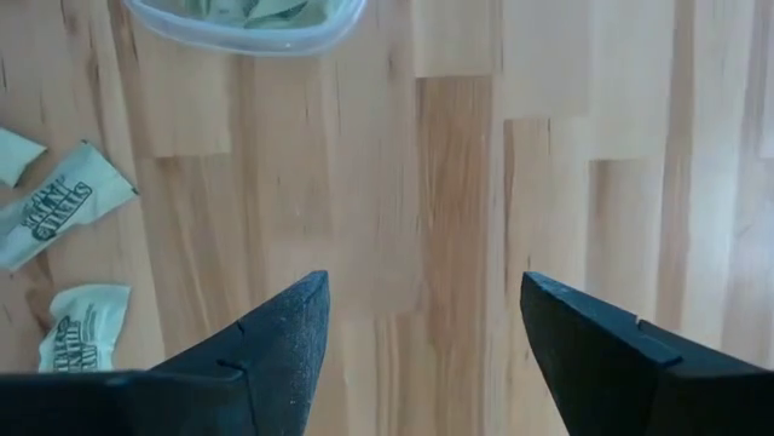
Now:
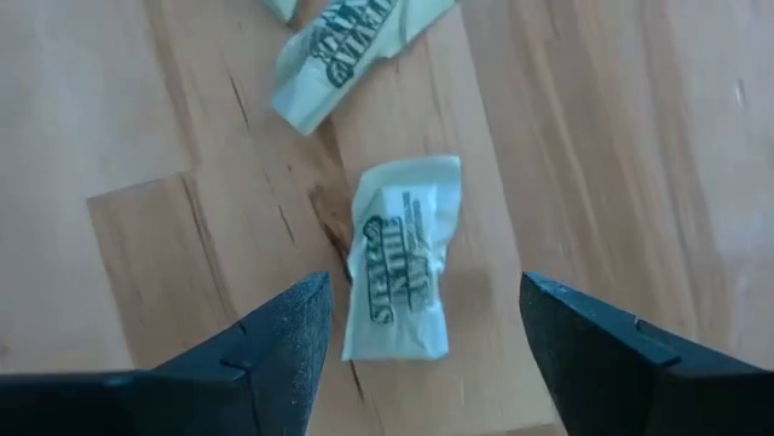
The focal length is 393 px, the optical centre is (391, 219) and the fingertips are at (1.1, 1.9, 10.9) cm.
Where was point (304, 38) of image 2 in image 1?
[17, 209]
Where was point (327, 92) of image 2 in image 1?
[34, 243]
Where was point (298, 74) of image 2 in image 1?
[10, 233]
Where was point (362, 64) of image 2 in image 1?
[63, 228]
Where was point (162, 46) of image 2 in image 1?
out of view
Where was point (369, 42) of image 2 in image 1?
[67, 217]
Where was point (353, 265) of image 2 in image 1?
[44, 348]
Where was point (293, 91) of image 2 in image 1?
[5, 244]
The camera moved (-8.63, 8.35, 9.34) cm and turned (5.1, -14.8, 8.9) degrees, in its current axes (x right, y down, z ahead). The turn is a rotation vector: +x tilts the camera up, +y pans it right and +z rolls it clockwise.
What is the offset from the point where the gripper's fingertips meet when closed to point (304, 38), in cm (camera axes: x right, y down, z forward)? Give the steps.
Same point in image 1: (17, 209)
Lens distortion: small
Corrected for the turn = (17, 209) rotated by (-5.1, 14.8, -8.9) degrees = (178, 284)
Parallax in y = 284 − 38 = 246 px
Pixels from centre = 284 − 219 = 65 px
Depth = (focal length × move down − pixels from centre × move ahead) ÷ parallax = (393 × 8.35 − 65 × 9.34) ÷ 246 = (3281.55 − 607.1) ÷ 246 = 2674.45 ÷ 246 = 10.9 cm
Right of the camera = (x − centre x) × depth ÷ focal length = (304 − 391) × 10.9 ÷ 393 = -2.4 cm
Down from the camera = (y − centre y) × depth ÷ focal length = (38 − 219) × 10.9 ÷ 393 = -5.0 cm
Offset = (right, down, depth) − fingertips = (-2.4, -5.0, 10.9) − (1.1, 1.9, 10.9) = (-3.5, -6.9, 0.0) cm
Between the fingers? no
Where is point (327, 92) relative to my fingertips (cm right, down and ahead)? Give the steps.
Same point in image 1: (34, 243)
Lens distortion: small
Corrected for the turn = (34, 243) rotated by (-5.1, 14.8, -8.9) degrees = (192, 311)
Parallax in y = 311 − 92 = 219 px
Pixels from centre = 311 − 219 = 92 px
Depth = (focal length × move down − pixels from centre × move ahead) ÷ parallax = (393 × 8.35 − 92 × 9.34) ÷ 219 = (3281.55 − 859.28) ÷ 219 = 2422.27 ÷ 219 = 11.1 cm
Right of the camera = (x − centre x) × depth ÷ focal length = (327 − 391) × 11.1 ÷ 393 = -1.8 cm
Down from the camera = (y − centre y) × depth ÷ focal length = (92 − 219) × 11.1 ÷ 393 = -3.6 cm
Offset = (right, down, depth) − fingertips = (-1.8, -3.6, 11.1) − (1.1, 1.9, 10.9) = (-2.9, -5.5, 0.2) cm
Between the fingers? no
